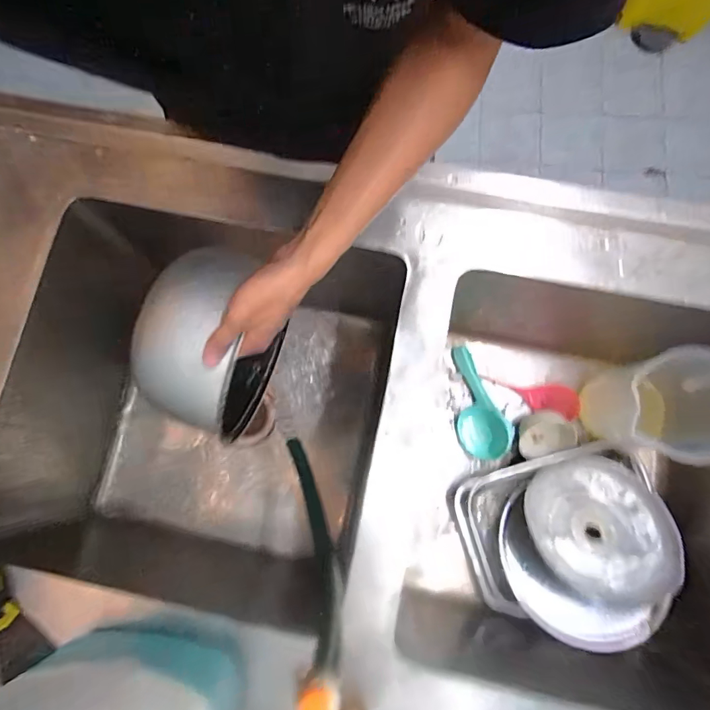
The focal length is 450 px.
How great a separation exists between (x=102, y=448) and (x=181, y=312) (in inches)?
14.56

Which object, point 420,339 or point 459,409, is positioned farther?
point 459,409

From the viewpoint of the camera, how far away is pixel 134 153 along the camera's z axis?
581mm

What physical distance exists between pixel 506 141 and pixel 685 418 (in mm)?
1207

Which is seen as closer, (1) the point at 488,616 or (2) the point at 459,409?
(1) the point at 488,616

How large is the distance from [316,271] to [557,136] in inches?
57.75

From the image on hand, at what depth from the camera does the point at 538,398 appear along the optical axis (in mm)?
814

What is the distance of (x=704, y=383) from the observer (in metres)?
0.677

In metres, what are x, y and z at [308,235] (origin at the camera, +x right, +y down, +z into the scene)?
(-0.043, -0.108, 0.405)

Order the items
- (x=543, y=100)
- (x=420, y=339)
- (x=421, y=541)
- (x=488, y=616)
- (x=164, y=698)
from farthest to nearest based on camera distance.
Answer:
1. (x=543, y=100)
2. (x=421, y=541)
3. (x=488, y=616)
4. (x=420, y=339)
5. (x=164, y=698)

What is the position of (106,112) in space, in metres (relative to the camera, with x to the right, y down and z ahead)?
(-0.335, -0.326, 0.592)

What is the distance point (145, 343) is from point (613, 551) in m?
0.747

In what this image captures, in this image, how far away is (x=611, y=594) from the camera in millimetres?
680

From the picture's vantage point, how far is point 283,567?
29.60 inches

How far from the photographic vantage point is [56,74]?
0.586 metres

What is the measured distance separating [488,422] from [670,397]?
27.9cm

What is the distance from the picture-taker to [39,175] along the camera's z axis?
58.0cm

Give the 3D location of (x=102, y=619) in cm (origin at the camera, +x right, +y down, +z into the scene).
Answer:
(-27.7, 29.0, 47.3)

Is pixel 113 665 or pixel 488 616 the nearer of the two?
pixel 113 665

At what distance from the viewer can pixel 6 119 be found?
1.942 feet

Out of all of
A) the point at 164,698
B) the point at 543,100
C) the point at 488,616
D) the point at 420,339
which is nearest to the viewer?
the point at 164,698

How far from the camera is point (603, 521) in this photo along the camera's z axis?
28.86 inches

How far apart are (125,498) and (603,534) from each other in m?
0.796
